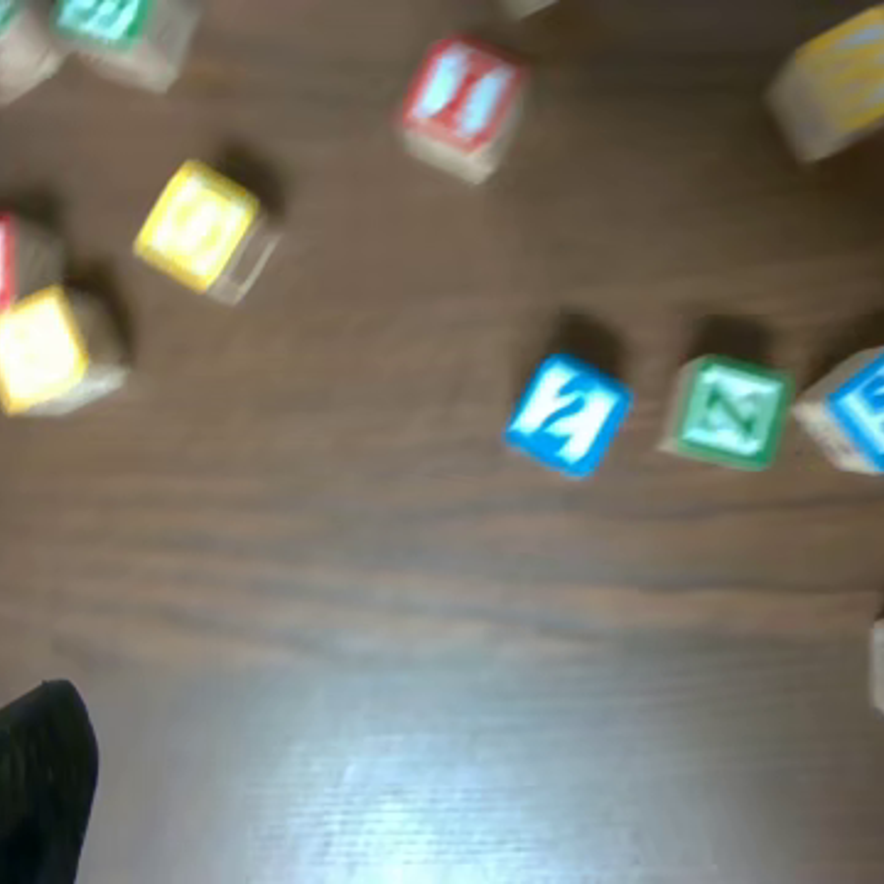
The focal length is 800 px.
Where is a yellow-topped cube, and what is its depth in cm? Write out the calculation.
Location: (205, 241)
Edge pixels: (181, 280), (238, 185)
Size in the image = √((238 − 181)² + (280 − 185)²) = 111 px
Real size ≈ 3.6 cm
Depth = focal length × real size / size in the image = 800 × 3.6 / 111 = 25.9 cm
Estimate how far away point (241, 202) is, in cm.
25.7
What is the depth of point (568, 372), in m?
0.252
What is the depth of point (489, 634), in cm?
28.5
